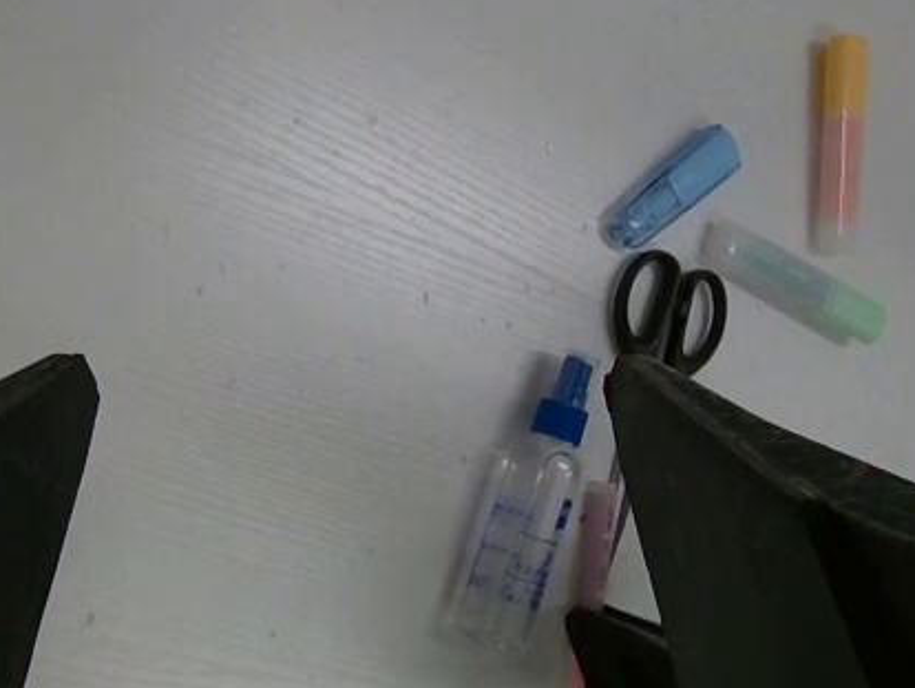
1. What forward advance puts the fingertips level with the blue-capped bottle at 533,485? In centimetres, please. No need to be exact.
8 cm more.
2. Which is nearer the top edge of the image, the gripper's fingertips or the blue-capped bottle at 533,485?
The gripper's fingertips are closer to the top edge than the blue-capped bottle at 533,485.
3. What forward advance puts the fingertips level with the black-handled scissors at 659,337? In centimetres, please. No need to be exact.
16 cm more.
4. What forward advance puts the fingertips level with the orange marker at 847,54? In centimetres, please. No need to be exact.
30 cm more.
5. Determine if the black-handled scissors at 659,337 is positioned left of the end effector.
No
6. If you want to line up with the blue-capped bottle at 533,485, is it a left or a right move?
From what I can see, right.
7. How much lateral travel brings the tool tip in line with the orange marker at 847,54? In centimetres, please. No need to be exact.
My estimate is 25 cm right.
